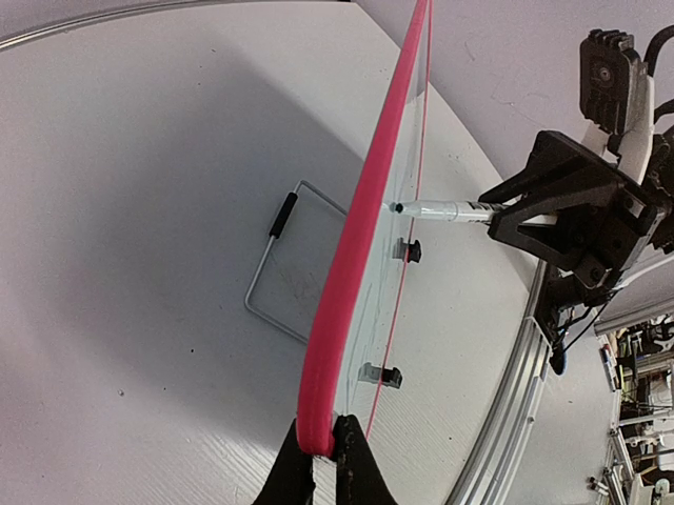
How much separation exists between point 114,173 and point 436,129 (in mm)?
551

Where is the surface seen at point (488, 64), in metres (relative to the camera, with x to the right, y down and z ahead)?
(0.341, -0.386, 0.646)

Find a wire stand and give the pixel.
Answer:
(282, 216)

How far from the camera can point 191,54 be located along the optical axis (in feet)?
1.235

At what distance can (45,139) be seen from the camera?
0.246 metres

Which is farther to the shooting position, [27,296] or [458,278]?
[458,278]

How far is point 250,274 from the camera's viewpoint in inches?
12.47

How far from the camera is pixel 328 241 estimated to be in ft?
1.245

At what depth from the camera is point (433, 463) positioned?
0.341m

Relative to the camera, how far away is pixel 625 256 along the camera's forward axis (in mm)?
163

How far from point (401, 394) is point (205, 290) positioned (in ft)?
0.748

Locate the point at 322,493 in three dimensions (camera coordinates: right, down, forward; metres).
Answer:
(-0.005, 0.221, 0.267)

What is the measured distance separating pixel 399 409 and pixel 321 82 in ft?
1.457

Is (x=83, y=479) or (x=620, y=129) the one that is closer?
(x=620, y=129)

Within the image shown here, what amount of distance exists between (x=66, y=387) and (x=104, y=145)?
0.212 metres

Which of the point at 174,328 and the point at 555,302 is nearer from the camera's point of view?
the point at 174,328

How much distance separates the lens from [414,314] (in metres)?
0.409

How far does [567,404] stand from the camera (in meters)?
0.548
